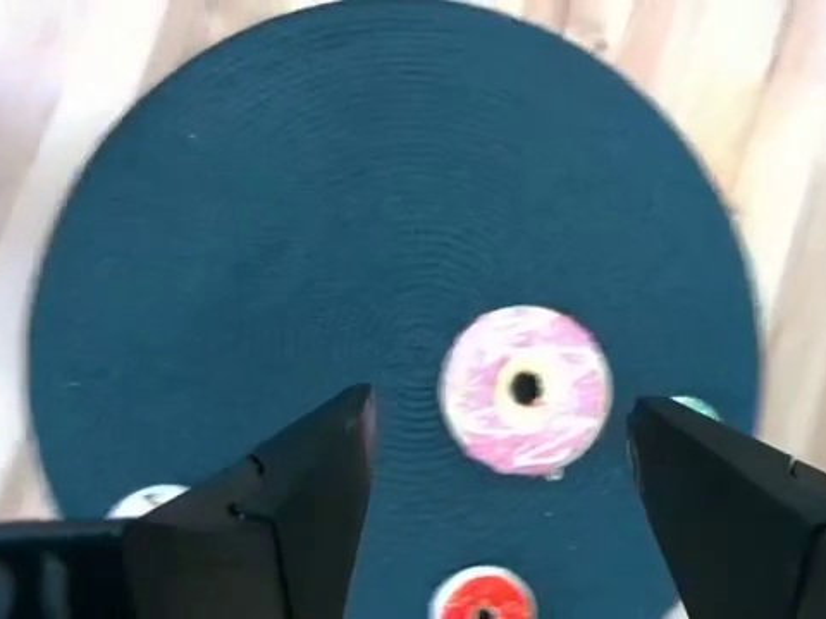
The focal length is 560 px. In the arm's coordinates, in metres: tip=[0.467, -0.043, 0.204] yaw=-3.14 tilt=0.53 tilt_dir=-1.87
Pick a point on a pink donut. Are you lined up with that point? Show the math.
Pink donut: pixel (525, 391)
Spot straight below the gripper: (419, 405)
Gap right in the picture ≈ 0.050 m
Gap up in the picture ≈ 0.007 m
Picture right, in the arm's axes = (cos(yaw), sin(yaw)) = (cos(-3.14), sin(-3.14)) = (-1.000, -0.002)
Picture up, in the arm's axes = (-sin(yaw), cos(yaw)) = (0.002, -1.000)
Move = gap right · picture right + gap up · picture up = 0.050 · (-1.000, -0.002) + 0.007 · (0.002, -1.000) = (-0.050, -0.007) m
New position = tip + move = (0.467, -0.043) + (-0.050, -0.007) = (0.417, -0.050) m
Distance to move = √((-0.050)² + (-0.007)²) = 0.050 m
Lined up (within 0.02 m)? 0.050 ≥ 0.02, so no
